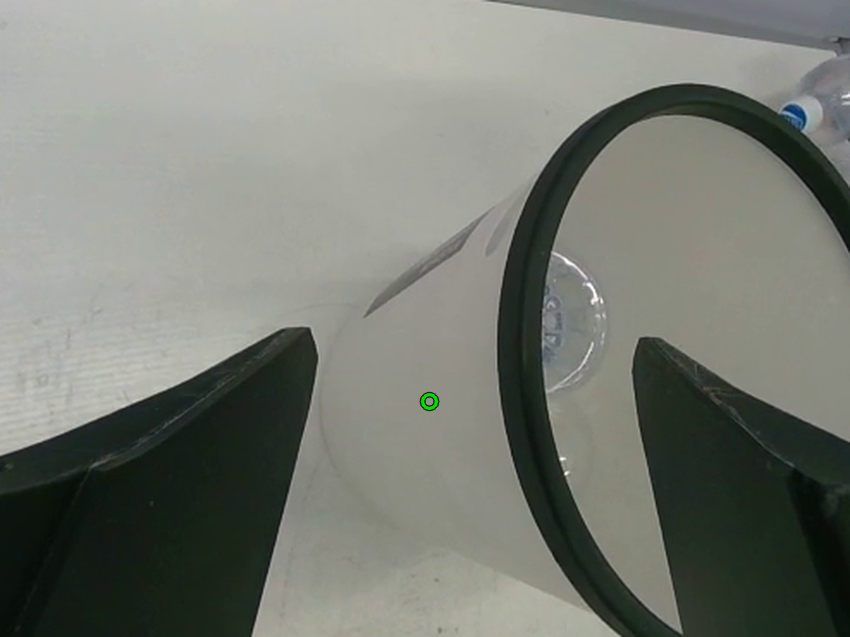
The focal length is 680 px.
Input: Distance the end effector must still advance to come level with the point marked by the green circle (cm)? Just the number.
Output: 3.7
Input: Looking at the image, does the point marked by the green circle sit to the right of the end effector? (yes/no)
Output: No.
